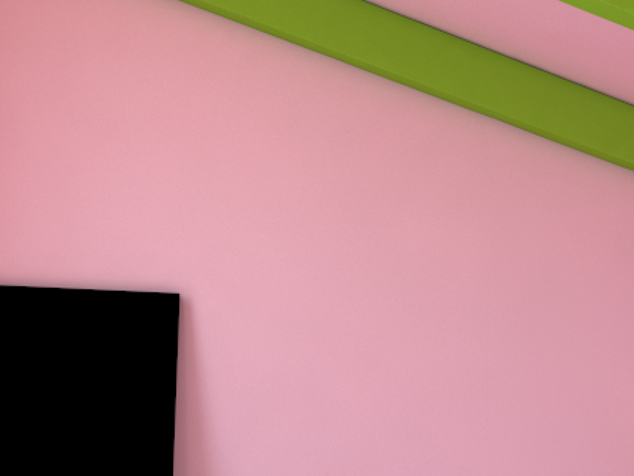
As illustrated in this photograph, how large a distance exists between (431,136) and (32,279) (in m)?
1.90

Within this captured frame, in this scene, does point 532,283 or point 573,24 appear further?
point 532,283

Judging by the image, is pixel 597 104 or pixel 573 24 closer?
pixel 573 24

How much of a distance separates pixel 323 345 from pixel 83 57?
1.64m

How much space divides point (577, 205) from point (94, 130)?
2263 millimetres

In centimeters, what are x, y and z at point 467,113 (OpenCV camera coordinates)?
(71, -59, 633)

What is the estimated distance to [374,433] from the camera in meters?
6.12

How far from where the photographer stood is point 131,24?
241 inches

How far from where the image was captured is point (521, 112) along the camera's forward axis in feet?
20.5

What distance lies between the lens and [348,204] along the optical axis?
6.20 metres

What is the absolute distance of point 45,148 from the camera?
6.00m

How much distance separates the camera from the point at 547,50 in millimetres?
5990

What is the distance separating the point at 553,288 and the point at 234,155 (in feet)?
5.32

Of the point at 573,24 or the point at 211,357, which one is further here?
the point at 211,357

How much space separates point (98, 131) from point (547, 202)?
209 cm

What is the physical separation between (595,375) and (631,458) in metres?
0.44

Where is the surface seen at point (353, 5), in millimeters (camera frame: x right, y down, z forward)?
(169, -1050, 6147)

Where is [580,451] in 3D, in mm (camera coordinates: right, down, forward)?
(1258, 1021, 6271)

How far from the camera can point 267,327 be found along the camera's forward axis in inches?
240

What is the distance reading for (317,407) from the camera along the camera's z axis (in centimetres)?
608

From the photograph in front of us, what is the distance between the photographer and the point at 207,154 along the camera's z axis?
6115 mm
